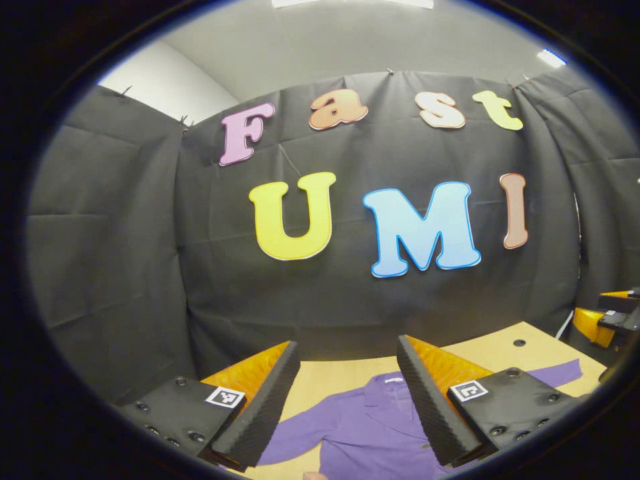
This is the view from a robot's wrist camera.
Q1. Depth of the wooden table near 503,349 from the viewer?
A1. Looks like 46.9 centimeters.

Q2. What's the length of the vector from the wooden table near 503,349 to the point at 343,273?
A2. I get 74.2 centimeters.

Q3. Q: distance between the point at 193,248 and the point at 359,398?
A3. Straight line: 104.4 centimeters.

